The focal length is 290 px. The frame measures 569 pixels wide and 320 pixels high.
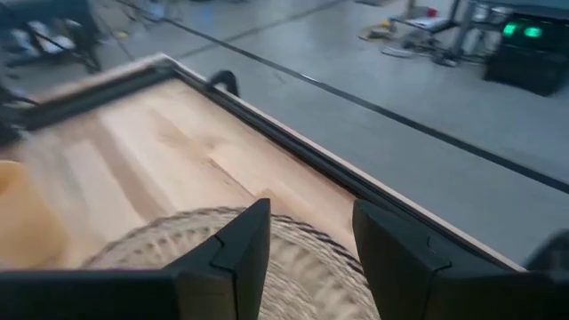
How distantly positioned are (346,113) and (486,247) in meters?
1.81

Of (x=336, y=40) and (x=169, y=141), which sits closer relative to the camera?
(x=169, y=141)

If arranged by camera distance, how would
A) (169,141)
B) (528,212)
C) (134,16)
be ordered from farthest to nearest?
(134,16) > (528,212) > (169,141)

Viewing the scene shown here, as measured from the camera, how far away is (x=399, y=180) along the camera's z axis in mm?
1534

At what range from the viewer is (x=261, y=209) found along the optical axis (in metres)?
0.10

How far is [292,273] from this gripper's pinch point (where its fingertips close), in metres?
0.22

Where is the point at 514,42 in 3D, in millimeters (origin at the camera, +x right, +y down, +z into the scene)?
(1691, -885, 2114)

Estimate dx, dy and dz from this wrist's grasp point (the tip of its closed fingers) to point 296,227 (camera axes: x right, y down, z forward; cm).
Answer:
(0.3, 5.9, 23.7)

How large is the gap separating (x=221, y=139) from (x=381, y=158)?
4.439 feet

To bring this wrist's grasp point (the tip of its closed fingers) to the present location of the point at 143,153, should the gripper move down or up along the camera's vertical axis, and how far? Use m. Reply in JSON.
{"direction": "up", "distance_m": 0.033}

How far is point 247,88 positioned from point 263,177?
7.034 feet

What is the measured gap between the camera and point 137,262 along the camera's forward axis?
32.5cm

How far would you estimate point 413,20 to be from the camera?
2901 mm

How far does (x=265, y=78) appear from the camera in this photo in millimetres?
2563

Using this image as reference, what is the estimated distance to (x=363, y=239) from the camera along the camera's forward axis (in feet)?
0.31

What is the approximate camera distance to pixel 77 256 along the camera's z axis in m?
0.34

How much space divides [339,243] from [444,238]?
0.12 m

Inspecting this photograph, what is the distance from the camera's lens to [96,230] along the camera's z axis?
1.209ft

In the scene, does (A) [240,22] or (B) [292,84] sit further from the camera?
(A) [240,22]

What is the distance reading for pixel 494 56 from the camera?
7.210 ft

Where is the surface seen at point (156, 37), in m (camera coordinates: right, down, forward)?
(-1.640, -1.582, 3.652)

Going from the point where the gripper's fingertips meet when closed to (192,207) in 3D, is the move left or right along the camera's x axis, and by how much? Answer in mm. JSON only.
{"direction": "left", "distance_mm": 134}

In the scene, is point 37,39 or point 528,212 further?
point 37,39

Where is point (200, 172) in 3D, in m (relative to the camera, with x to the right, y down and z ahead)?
(-0.128, 0.016, 0.437)

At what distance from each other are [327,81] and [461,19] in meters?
1.52

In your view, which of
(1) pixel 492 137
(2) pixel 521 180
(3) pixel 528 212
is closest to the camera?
(3) pixel 528 212

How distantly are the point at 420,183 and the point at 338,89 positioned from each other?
1099 mm
